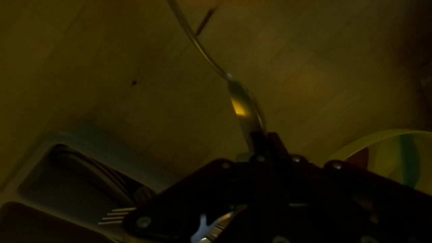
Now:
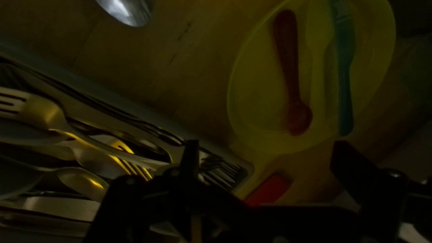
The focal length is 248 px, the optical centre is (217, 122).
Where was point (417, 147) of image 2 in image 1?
out of view
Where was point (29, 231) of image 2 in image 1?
out of view
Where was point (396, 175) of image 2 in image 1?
on the gripper
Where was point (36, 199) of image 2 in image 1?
out of view
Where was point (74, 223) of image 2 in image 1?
out of view
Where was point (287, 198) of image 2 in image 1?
out of view
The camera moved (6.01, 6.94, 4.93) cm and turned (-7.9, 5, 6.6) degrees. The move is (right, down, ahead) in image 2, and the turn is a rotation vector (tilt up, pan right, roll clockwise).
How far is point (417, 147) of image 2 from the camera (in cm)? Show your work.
In image 1: out of view, so can't triangulate
Depth ≈ 38.3 cm
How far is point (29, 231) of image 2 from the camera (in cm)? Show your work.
In image 1: out of view, so can't triangulate
Depth ≈ 24.0 cm
